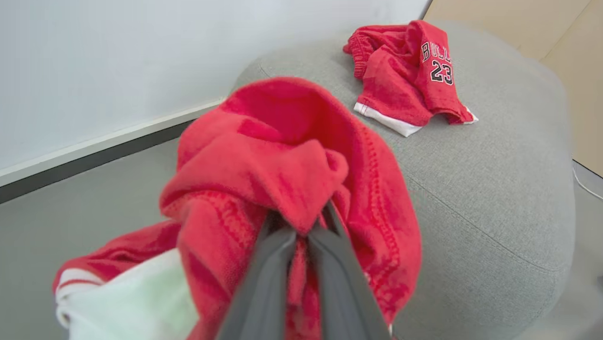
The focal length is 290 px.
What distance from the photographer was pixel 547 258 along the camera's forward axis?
13.01 inches

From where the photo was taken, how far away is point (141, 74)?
557mm

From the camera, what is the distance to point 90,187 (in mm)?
568

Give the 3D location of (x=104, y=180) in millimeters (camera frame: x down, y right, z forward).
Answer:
(21, -415, 589)

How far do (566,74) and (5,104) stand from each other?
1737 mm

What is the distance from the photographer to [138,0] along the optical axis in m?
0.471

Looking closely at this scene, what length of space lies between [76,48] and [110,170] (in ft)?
0.862

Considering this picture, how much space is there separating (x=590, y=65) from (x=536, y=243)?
1255mm

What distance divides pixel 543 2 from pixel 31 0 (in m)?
1.605

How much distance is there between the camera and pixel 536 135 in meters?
0.466

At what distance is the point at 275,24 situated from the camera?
0.748m

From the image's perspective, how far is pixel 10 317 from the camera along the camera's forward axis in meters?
0.390

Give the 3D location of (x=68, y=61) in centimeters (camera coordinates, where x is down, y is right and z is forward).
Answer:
(-17.6, -37.8, 44.6)

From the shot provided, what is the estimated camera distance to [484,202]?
347 millimetres

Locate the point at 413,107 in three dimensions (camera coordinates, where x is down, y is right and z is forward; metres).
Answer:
(-0.082, 0.147, 0.376)

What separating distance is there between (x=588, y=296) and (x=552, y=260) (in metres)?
0.648

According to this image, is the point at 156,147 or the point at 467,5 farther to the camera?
the point at 467,5

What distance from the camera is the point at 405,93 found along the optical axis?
1.245ft

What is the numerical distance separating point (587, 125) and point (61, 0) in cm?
172.9

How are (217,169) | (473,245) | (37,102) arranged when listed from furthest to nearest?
(37,102)
(473,245)
(217,169)

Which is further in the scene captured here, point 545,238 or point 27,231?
point 27,231

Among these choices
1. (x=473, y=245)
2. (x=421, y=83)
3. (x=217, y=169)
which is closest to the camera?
(x=217, y=169)

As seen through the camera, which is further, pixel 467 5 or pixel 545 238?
pixel 467 5
